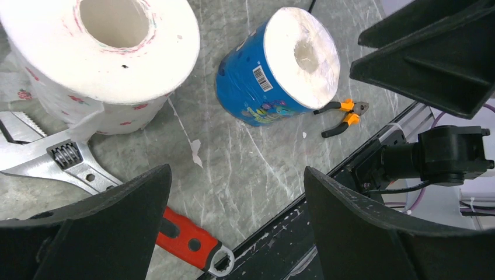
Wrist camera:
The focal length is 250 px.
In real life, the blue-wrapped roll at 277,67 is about 14.8 cm long.
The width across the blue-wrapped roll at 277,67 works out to 10.0 cm.
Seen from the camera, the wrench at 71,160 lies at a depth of 21.5 cm.
